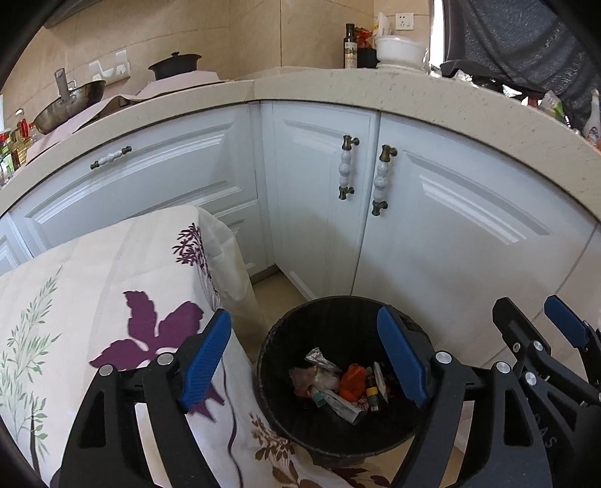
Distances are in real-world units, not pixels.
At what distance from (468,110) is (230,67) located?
1.112 metres

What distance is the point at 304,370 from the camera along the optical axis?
1.274ft

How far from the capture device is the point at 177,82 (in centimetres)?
46.6

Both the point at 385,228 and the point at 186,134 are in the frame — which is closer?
the point at 385,228

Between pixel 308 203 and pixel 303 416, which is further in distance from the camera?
pixel 308 203

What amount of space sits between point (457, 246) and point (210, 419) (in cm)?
34.1

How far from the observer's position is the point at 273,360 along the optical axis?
0.335m

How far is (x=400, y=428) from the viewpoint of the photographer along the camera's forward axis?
24.5 cm

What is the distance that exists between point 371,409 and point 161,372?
39.8cm

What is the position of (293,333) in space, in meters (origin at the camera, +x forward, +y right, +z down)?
(0.376, -0.016, 0.138)

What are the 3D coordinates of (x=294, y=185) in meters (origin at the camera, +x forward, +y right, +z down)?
(0.573, -0.023, -0.170)

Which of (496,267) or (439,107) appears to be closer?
(439,107)

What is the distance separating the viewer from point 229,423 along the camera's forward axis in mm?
122

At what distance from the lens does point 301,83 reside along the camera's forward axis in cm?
35.6

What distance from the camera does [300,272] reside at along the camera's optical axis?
30.28 inches

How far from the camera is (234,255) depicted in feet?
1.427

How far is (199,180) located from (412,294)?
1.940 feet
